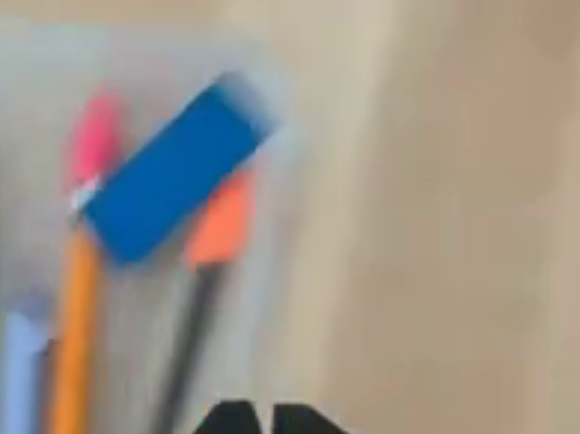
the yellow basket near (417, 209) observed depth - no yellow basket visible
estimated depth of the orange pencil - 225 millimetres
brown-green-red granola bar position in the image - brown-green-red granola bar not found
